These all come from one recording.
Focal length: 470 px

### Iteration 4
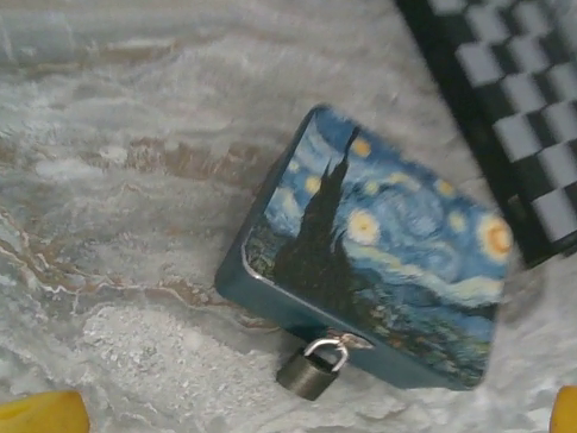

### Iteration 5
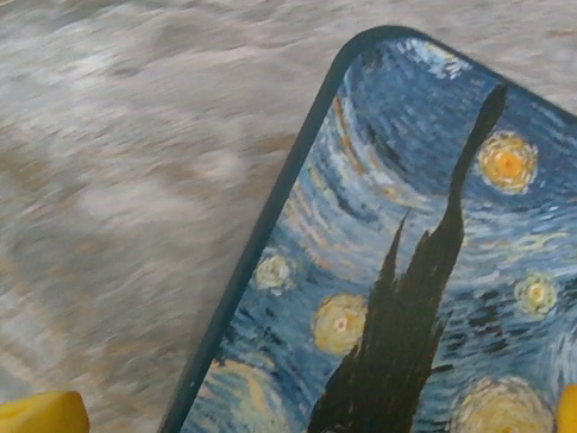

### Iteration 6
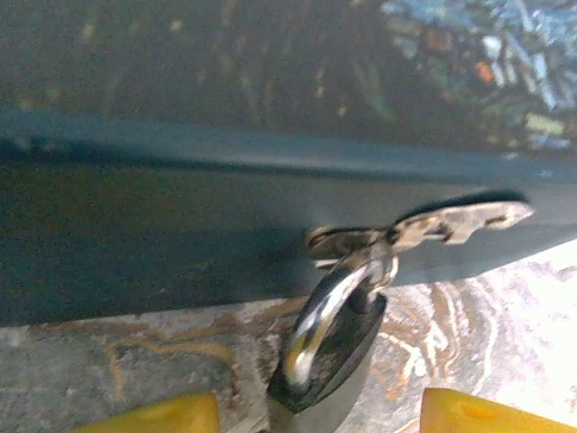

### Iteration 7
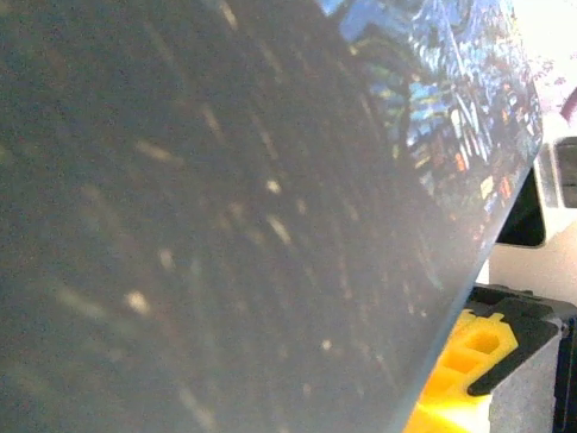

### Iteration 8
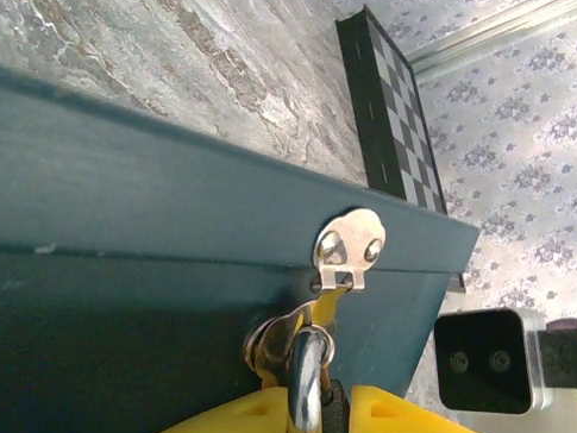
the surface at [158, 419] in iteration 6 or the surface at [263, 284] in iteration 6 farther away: The surface at [263, 284] in iteration 6
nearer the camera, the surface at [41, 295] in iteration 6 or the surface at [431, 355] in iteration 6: The surface at [41, 295] in iteration 6
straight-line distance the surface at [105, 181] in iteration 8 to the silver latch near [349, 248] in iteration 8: 1.8 inches
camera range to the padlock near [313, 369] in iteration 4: 11.5 inches
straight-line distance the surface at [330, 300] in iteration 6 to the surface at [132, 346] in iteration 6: 1.9 inches
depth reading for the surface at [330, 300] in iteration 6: 2.9 inches
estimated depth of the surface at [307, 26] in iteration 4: 16.9 inches
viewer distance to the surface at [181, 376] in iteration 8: 2.8 inches
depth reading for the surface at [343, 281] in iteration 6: 2.9 inches
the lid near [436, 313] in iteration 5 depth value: 4.2 inches
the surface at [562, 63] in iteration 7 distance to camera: 22.0 inches
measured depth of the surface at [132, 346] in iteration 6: 3.9 inches
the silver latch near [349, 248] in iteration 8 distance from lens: 3.3 inches
